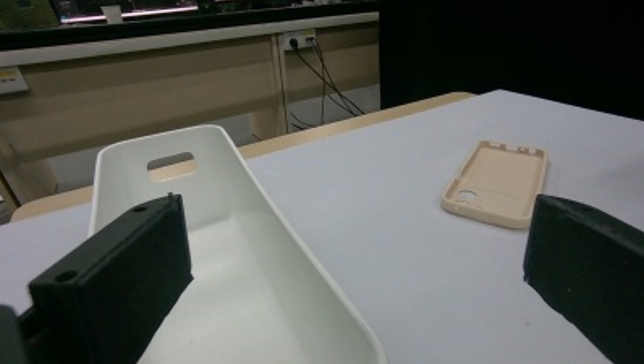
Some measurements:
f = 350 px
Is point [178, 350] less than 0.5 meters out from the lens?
yes
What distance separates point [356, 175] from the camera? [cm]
~42.1 centimeters
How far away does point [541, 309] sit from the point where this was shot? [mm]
~236 millimeters
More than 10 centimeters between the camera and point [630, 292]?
no
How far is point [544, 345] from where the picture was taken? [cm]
~21.3 centimeters
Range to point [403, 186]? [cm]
~39.2 centimeters
